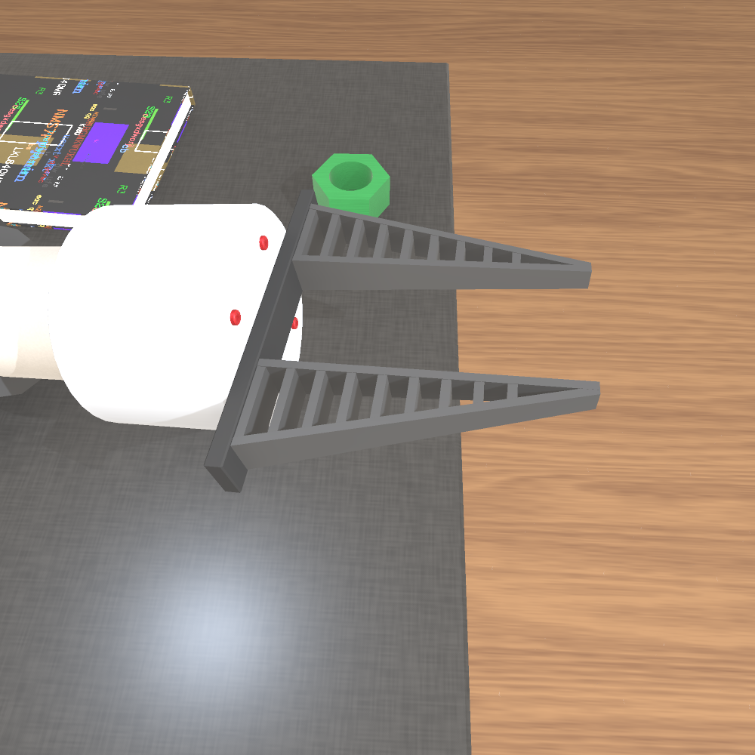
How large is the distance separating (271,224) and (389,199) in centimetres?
15.0

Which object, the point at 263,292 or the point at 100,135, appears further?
the point at 100,135

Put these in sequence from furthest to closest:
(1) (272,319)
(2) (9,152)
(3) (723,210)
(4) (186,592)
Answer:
(3) (723,210), (2) (9,152), (4) (186,592), (1) (272,319)

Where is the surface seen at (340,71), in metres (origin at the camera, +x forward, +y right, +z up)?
(0.420, -0.027, 0.221)

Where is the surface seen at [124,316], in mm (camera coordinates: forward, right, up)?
(176, -76, 18)

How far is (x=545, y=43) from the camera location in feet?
5.368

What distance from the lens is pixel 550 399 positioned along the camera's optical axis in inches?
6.70

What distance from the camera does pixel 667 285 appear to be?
45.97 inches

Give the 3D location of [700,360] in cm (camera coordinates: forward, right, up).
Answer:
(107.3, 59.5, 3.1)

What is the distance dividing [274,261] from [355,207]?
12.5 centimetres

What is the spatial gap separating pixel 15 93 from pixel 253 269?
0.312 metres

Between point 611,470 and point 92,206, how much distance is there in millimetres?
872

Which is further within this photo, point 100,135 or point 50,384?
point 100,135

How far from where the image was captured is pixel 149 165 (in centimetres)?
34.6

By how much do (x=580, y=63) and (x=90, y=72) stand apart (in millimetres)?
1527

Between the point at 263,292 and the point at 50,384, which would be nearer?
the point at 263,292

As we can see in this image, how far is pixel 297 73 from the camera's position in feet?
1.374

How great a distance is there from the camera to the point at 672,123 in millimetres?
1444

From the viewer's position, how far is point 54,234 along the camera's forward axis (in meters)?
0.335

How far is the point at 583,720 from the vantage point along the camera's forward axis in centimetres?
77.2

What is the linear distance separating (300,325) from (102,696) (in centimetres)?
15.8

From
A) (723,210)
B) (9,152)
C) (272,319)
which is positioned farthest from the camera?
(723,210)

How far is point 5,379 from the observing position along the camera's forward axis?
23.4 centimetres
